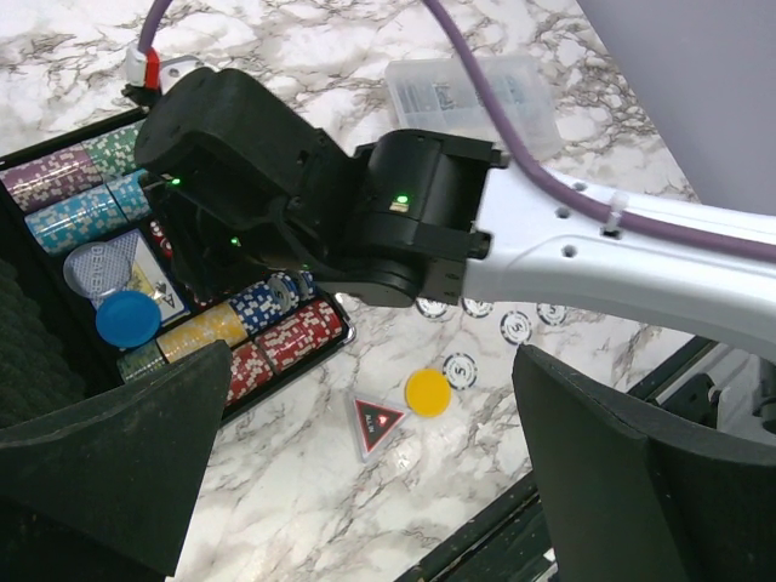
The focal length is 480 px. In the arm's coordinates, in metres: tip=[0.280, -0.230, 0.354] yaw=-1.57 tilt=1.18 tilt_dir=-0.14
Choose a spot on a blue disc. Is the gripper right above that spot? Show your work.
Blue disc: pixel (127, 321)
Where the gripper would land: (276, 410)
Offset right in the picture ≈ -0.133 m
Offset up in the picture ≈ 0.070 m
Picture right, in the arm's axes = (cos(yaw), sin(yaw)) = (cos(-1.57), sin(-1.57)) = (0.001, -1.000)
Picture up, in the arm's axes = (-sin(yaw), cos(yaw)) = (1.000, 0.001)
Move = offset right · picture right + offset up · picture up = -0.133 · (0.001, -1.000) + 0.070 · (1.000, 0.001) = (0.070, 0.133) m
Target = tip + move = (0.280, -0.230) + (0.070, 0.133) = (0.350, -0.097) m
Distance to move = √(0.070² + 0.133²) = 0.150 m
Lined up (within 0.02 m)? 0.150 ≥ 0.02, so no
